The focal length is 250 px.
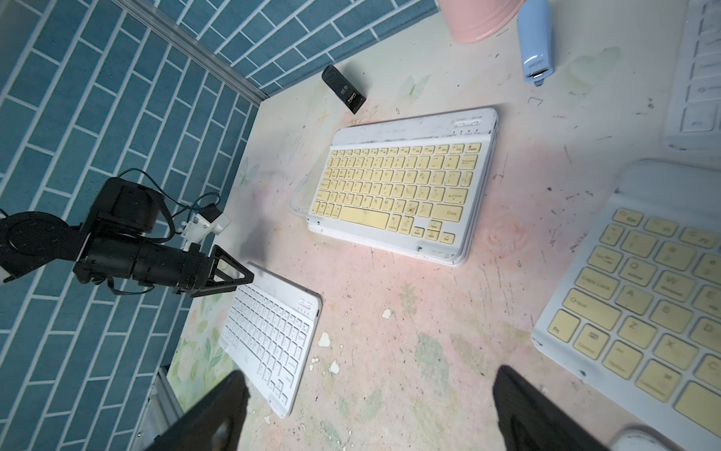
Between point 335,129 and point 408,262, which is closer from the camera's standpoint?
point 408,262

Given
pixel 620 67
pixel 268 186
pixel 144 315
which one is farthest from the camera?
pixel 144 315

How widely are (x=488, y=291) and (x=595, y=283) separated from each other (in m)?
0.072

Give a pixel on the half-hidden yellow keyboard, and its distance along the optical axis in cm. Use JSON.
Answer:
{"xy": [643, 293], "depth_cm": 16.7}

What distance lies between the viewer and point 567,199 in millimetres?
209

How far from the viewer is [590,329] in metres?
0.178

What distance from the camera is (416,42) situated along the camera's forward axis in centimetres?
38.4

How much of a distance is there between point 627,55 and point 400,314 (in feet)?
0.958

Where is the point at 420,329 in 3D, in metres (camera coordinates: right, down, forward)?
(0.058, 0.090, 0.256)

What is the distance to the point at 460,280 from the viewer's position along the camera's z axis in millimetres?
245

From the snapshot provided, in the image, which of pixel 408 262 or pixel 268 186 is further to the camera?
pixel 268 186

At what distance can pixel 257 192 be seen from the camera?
22.72 inches

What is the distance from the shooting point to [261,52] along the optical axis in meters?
0.586

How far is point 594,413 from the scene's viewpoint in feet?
0.549

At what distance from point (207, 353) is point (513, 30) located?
69.6 cm

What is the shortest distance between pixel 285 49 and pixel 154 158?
38.2cm

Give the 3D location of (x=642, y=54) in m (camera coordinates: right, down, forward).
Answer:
(0.226, -0.136, 0.206)

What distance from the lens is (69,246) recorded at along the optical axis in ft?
1.065
